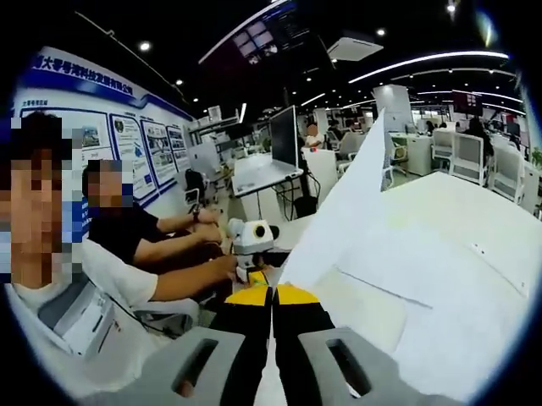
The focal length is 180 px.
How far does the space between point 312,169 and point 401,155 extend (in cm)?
211.7

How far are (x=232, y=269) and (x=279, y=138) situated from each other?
1.951 feet

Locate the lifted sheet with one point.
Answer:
(347, 219)

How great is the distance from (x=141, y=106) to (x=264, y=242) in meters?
2.864

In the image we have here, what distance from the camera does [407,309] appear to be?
19.9cm

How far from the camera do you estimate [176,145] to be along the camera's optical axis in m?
3.239

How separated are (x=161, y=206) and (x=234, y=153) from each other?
2.889m

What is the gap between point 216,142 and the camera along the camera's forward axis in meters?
4.508

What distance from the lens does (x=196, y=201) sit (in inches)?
103.30

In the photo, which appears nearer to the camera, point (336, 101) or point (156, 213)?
point (156, 213)

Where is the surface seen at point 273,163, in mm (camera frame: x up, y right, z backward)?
(213, 13, -894)

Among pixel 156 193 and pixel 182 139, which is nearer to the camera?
pixel 156 193

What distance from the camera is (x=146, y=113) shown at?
1.965 meters

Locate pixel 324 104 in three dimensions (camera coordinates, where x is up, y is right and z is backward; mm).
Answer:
(3059, 1614, -4602)

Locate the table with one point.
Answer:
(474, 211)

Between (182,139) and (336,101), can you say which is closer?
(182,139)

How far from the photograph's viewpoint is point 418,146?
2357 mm

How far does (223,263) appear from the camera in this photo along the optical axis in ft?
1.378

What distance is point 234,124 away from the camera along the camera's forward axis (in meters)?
4.413
